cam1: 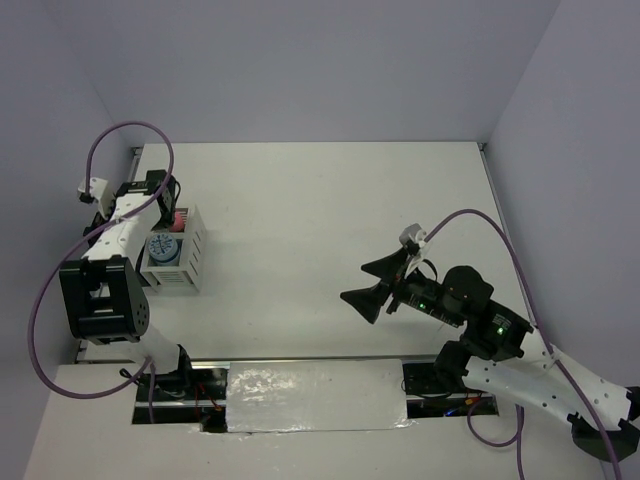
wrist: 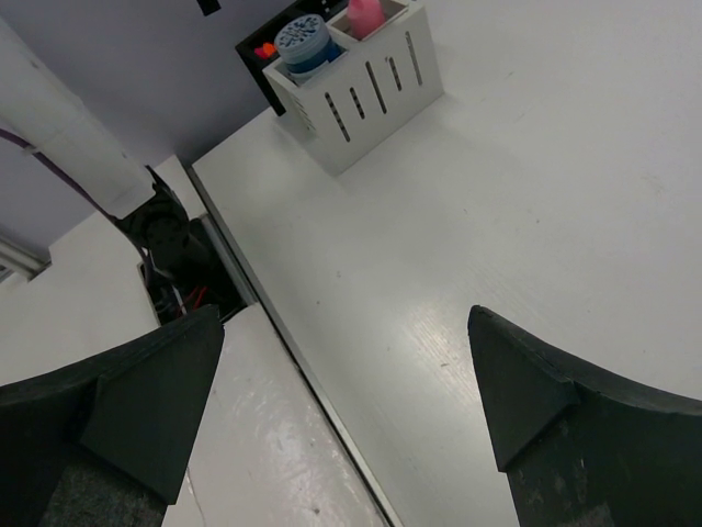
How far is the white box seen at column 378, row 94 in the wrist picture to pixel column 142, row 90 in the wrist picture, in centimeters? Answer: 39.1 cm
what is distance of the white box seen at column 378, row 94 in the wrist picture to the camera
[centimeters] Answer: 54.3 cm
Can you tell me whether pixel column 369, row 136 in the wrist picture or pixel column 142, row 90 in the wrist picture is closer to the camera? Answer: Pixel column 369, row 136 in the wrist picture
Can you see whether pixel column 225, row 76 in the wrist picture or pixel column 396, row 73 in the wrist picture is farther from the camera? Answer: Pixel column 225, row 76 in the wrist picture
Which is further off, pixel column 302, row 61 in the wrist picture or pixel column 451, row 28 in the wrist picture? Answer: Pixel column 451, row 28 in the wrist picture
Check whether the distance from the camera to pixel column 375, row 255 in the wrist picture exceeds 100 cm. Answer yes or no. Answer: No
